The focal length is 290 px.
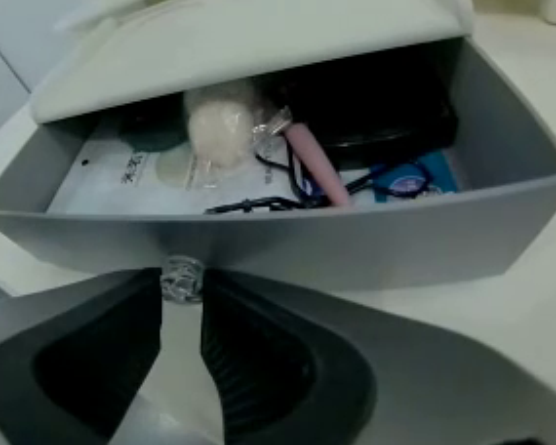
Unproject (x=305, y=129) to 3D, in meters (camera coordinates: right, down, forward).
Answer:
(0.014, -0.042, 0.136)

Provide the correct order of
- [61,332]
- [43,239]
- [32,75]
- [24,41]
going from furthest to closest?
[32,75] → [24,41] → [43,239] → [61,332]

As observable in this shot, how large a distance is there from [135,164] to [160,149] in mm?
19

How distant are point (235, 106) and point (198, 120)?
0.065 ft

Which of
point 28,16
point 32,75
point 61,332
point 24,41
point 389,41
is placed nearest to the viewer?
point 61,332

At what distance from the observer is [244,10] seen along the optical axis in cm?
13.8

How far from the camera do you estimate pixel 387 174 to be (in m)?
0.137

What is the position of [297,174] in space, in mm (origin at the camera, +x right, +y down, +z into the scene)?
(9, -21, 135)

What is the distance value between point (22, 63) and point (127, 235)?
0.965 m

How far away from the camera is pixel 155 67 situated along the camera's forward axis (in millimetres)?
127

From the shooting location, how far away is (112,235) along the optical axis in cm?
11.1

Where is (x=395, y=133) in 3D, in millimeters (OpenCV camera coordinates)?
(53, -36, 129)

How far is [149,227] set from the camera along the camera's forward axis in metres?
0.106

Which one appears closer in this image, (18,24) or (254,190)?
(254,190)

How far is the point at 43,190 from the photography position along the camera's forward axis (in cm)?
15.1

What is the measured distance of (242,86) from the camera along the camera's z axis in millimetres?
130

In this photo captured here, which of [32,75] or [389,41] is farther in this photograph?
[32,75]

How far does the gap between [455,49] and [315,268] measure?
106 mm

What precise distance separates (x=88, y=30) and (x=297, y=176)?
34.2cm

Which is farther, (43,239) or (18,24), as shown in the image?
(18,24)

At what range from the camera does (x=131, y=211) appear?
0.148 m

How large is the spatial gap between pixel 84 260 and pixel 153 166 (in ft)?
0.215

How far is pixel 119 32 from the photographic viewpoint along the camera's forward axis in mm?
183
